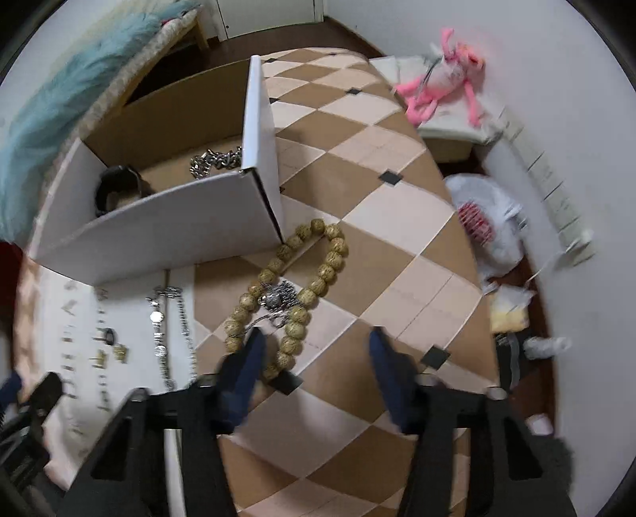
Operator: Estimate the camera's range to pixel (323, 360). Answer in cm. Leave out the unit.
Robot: 12.3
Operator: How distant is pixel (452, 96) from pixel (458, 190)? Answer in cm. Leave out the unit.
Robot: 32.2
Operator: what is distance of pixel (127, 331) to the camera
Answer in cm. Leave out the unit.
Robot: 13.3
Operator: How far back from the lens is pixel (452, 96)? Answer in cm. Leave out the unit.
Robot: 51.2
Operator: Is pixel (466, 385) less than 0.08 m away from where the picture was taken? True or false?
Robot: False.
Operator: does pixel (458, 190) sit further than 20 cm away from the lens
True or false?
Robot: True.
